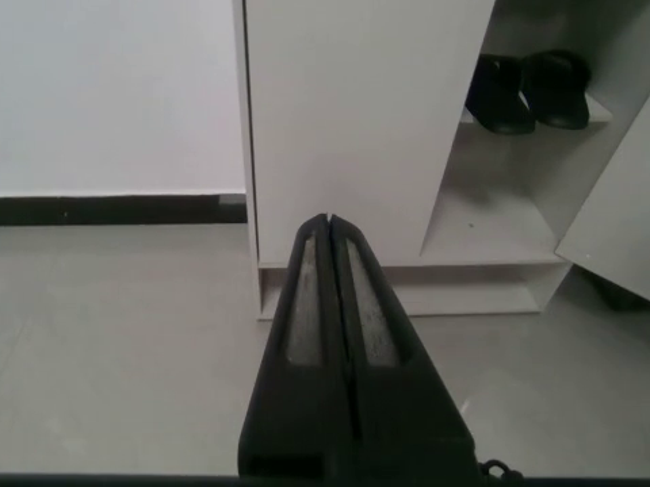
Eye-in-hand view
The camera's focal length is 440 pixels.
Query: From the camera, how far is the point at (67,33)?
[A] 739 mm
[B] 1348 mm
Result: [A] 739 mm
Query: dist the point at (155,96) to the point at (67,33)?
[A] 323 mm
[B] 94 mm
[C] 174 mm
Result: [C] 174 mm
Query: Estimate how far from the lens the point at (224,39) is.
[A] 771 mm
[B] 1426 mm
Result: [A] 771 mm
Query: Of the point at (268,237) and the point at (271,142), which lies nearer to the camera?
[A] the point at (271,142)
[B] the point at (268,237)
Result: [A] the point at (271,142)
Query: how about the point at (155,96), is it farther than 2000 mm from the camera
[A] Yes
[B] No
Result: [B] No
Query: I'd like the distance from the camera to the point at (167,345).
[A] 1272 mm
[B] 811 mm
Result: [B] 811 mm
